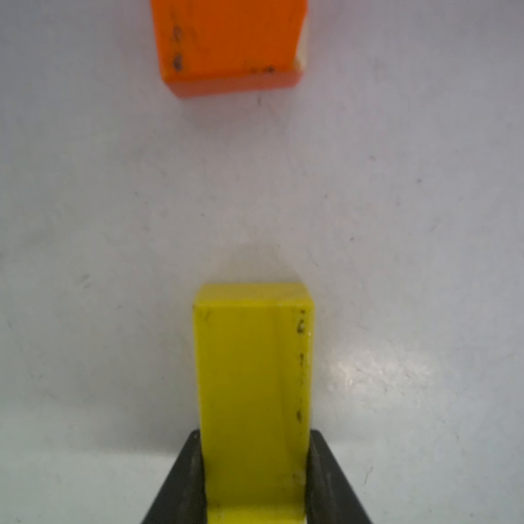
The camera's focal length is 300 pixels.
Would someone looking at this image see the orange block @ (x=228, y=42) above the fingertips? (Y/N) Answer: Y.
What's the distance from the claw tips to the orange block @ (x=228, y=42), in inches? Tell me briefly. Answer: Straight-line range from the fingertips to the orange block @ (x=228, y=42): 3.8 in.
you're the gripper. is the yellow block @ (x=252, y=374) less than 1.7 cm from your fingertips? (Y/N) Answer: N
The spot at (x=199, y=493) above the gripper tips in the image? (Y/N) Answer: N.
